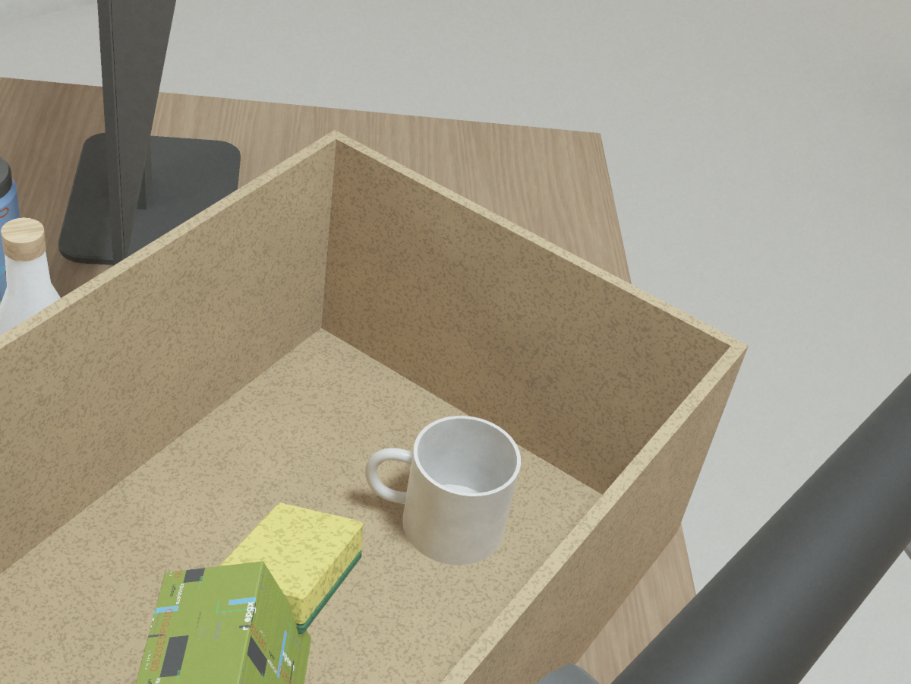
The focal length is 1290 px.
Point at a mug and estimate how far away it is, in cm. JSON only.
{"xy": [458, 467], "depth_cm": 110.2}
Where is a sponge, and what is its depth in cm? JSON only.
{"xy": [303, 555], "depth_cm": 81.4}
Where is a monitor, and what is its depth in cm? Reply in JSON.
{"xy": [129, 118], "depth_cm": 107.6}
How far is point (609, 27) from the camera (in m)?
3.77
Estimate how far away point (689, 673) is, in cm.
46.7
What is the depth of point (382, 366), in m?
1.22
